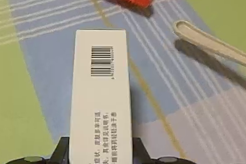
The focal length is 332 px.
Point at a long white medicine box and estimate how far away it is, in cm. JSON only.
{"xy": [101, 93], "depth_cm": 14.2}
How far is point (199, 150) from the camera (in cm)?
19.8
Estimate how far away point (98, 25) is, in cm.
25.8
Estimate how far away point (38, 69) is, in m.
0.232
